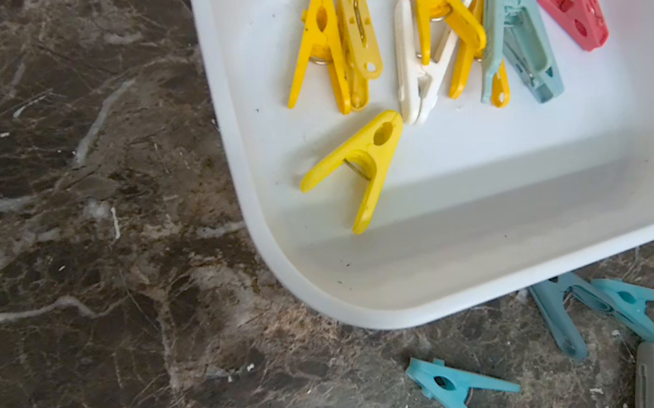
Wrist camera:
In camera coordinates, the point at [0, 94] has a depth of 7.5 inches.
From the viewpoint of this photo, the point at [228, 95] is 5.5 inches away.
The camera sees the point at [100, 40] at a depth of 7.9 inches.
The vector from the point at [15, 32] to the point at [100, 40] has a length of 1.2 inches.
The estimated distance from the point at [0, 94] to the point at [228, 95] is 4.4 inches.
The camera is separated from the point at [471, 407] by 8.0 inches.
